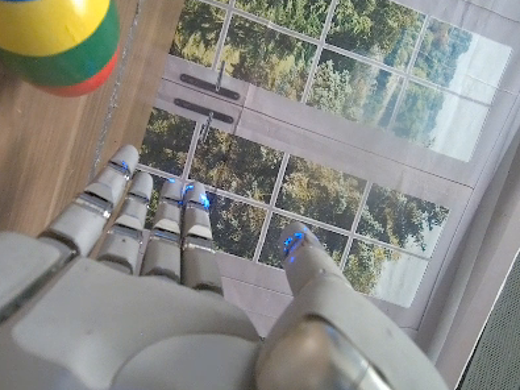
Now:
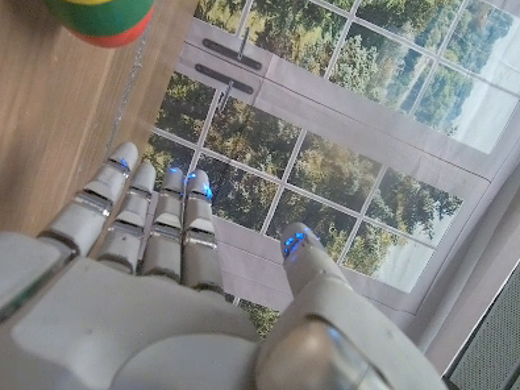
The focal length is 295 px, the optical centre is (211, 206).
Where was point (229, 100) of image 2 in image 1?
[211, 131]
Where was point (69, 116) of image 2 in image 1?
[39, 166]
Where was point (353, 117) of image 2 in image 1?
[333, 138]
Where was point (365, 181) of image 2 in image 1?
[352, 198]
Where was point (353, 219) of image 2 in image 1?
[344, 237]
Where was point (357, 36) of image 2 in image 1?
[329, 61]
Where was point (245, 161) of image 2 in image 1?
[231, 189]
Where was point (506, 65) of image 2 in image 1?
[472, 77]
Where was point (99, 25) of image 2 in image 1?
[61, 75]
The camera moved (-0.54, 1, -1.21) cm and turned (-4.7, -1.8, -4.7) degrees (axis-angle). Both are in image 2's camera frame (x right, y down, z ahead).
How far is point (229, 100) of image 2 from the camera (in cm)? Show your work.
Same point in image 1: (211, 131)
Lens distortion: small, but non-square pixels can throw off triangulation
Depth by eye ≈ 59.9 cm
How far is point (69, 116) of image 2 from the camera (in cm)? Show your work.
Same point in image 1: (39, 166)
Lens distortion: small, but non-square pixels can throw off triangulation
Depth by eye ≈ 23.3 cm
